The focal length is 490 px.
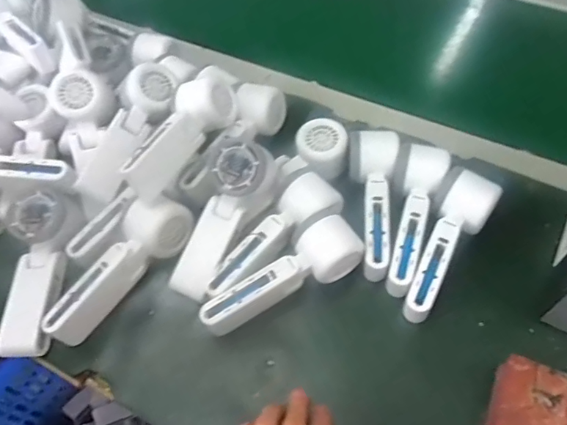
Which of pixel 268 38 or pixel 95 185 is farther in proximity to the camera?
pixel 268 38

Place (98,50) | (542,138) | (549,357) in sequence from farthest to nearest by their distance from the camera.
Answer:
1. (542,138)
2. (98,50)
3. (549,357)

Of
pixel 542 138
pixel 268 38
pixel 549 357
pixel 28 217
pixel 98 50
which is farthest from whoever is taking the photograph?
pixel 268 38

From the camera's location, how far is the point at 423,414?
42.3 cm

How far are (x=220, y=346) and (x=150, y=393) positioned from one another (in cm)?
7.4

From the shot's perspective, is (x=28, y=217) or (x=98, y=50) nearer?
(x=28, y=217)

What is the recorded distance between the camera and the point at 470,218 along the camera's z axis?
0.48m

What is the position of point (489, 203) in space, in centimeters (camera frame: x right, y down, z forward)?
(20.7, -0.9, 48.5)

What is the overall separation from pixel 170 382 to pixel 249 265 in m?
0.13

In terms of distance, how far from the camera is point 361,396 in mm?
438

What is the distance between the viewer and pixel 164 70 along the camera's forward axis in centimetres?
55.6

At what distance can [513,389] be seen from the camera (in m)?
0.39

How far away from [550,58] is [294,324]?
0.66 metres

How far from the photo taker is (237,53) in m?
1.11

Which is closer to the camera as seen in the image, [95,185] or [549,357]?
[549,357]

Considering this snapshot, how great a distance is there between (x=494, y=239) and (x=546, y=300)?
0.08m

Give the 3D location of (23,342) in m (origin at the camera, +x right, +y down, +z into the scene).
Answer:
(-0.238, 0.120, 0.462)

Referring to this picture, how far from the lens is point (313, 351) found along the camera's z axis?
0.47m

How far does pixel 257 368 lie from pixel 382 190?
0.704 feet

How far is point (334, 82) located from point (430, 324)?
27.99 inches

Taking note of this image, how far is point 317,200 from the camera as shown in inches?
19.56

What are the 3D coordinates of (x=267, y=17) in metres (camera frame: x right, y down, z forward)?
(-0.033, -0.409, 1.025)

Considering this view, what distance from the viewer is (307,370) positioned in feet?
1.51
